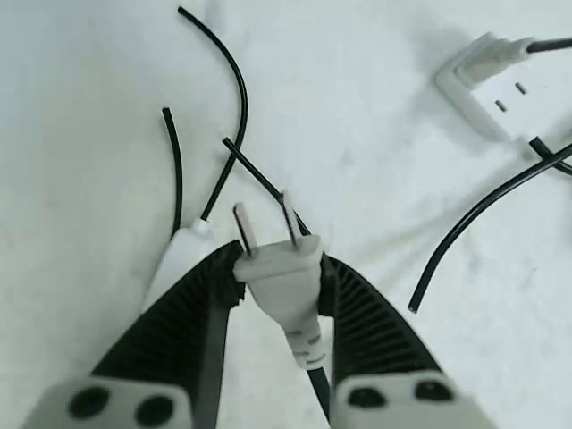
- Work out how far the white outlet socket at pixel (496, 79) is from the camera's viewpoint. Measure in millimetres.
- 198 millimeters
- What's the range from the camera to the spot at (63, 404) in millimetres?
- 72 millimeters
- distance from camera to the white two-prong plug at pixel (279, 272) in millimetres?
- 119 millimeters
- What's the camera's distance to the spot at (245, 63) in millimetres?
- 226 millimeters
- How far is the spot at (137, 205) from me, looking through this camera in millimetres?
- 241 millimeters
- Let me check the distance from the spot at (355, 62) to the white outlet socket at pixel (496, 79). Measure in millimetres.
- 70 millimeters
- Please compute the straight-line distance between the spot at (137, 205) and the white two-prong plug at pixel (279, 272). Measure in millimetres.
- 150 millimeters
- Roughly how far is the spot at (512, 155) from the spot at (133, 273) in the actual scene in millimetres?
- 225 millimeters
